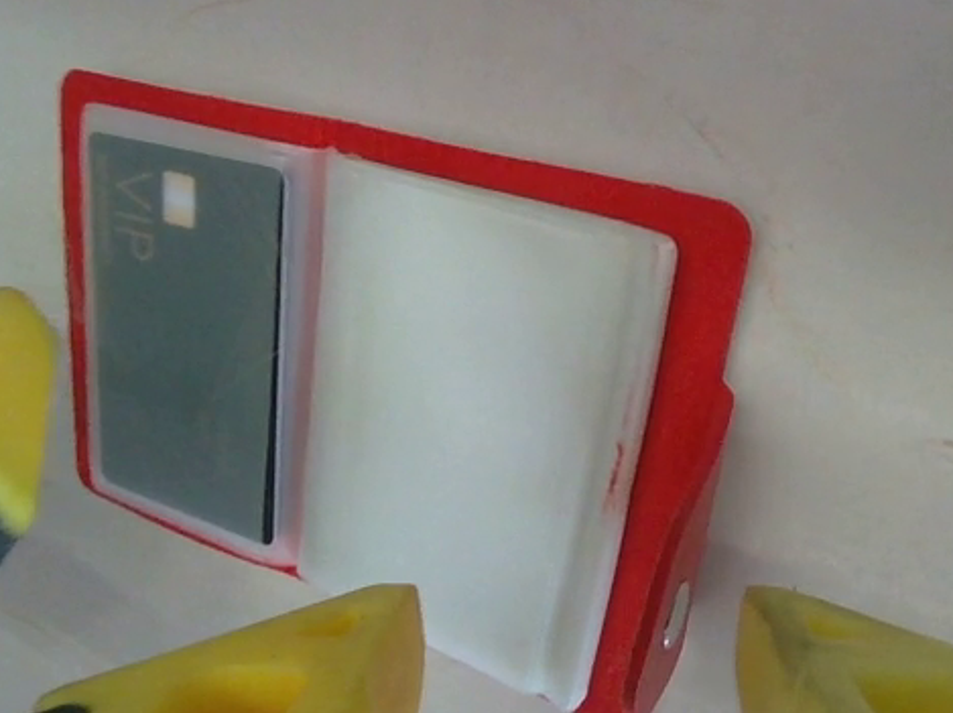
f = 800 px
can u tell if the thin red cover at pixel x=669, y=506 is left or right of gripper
right

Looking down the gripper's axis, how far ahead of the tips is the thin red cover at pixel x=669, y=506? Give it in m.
0.045 meters

